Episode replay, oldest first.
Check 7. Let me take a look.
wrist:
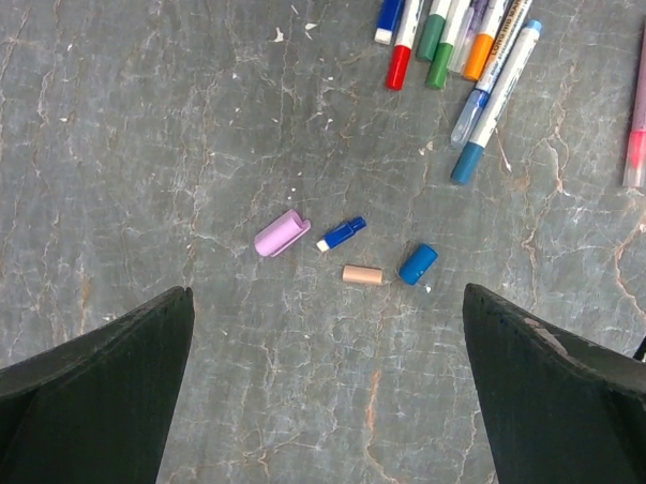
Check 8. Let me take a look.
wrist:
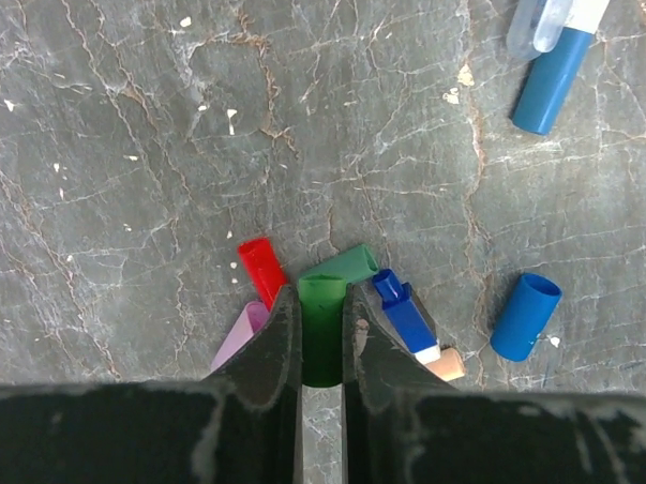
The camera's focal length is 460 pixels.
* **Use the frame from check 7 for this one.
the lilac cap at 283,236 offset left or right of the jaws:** 34 millimetres left
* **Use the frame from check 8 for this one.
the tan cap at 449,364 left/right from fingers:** 49 millimetres right
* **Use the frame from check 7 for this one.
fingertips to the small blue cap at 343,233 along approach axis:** 146 millimetres
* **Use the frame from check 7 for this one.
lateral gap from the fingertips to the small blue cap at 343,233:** 12 millimetres right
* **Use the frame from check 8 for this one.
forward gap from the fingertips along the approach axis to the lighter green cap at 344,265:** 22 millimetres
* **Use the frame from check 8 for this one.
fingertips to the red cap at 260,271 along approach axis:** 22 millimetres
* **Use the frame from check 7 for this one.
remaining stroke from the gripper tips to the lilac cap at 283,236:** 145 millimetres
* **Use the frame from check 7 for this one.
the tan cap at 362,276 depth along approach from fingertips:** 124 millimetres
